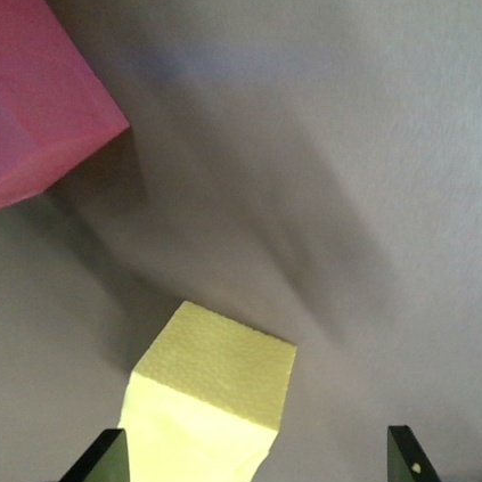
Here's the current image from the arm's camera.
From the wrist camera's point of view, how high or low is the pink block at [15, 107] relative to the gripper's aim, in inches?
Up: 4.4in.

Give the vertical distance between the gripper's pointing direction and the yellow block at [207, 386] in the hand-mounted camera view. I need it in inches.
Up: 0.5in.

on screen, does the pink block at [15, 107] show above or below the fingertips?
Above.

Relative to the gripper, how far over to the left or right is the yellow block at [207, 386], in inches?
Left: 0.8in.

